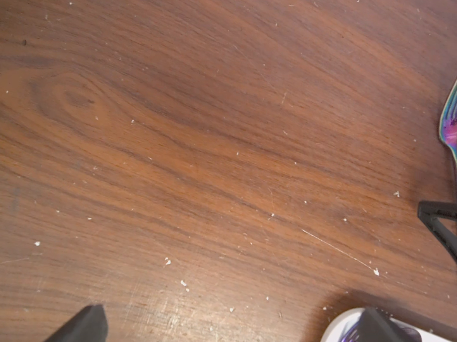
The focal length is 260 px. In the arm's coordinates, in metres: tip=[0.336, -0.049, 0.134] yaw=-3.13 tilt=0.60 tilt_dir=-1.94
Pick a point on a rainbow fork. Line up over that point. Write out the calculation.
Rainbow fork: pixel (449, 131)
Where the gripper would land: (192, 239)
Offset right in the image ≈ 0.256 m
Offset up in the image ≈ 0.088 m
Image right, in the arm's axes = (cos(yaw), sin(yaw)) = (cos(-3.13), sin(-3.13)) = (-1.000, -0.012)
Image up, in the arm's axes = (-sin(yaw), cos(yaw)) = (0.012, -1.000)
Move = offset right * image right + offset up * image up = 0.256 * (-1.000, -0.012) + 0.088 * (0.012, -1.000) = (-0.255, -0.091) m
Target = tip + move = (0.336, -0.049) + (-0.255, -0.091) = (0.081, -0.140) m
Length of the move = sqrt((-0.255)^2 + (-0.091)^2) = 0.271 m
Lined up before the move (within 0.02 m)? 0.271 >= 0.02, so no
